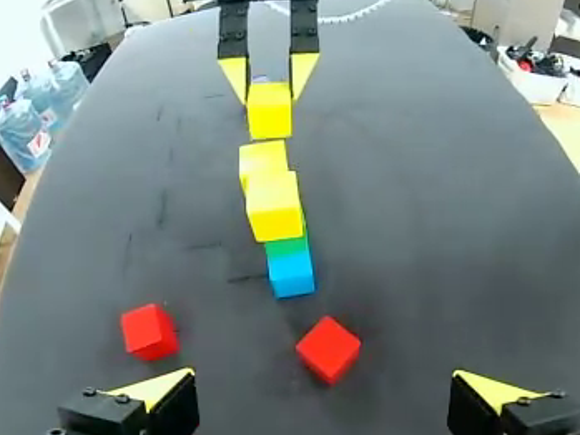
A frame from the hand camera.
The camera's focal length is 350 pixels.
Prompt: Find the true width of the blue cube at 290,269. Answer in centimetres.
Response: The blue cube at 290,269: about 3.1 cm.

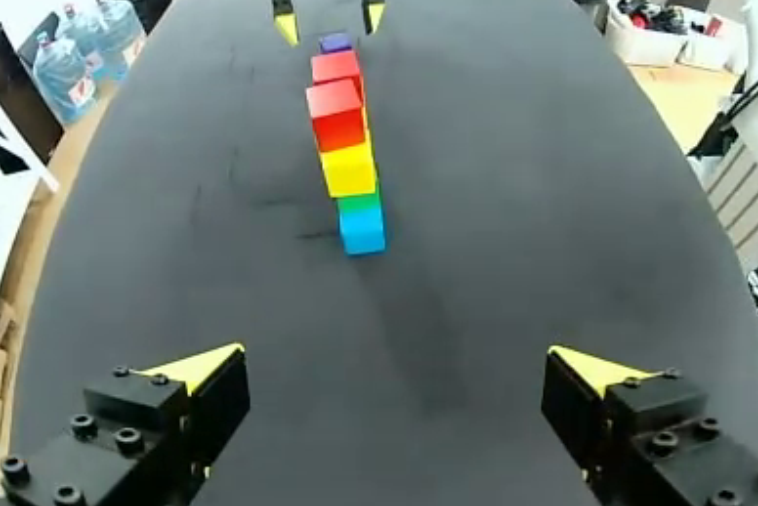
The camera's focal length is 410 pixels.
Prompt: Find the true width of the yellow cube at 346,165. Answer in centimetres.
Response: The yellow cube at 346,165: about 3.0 cm.

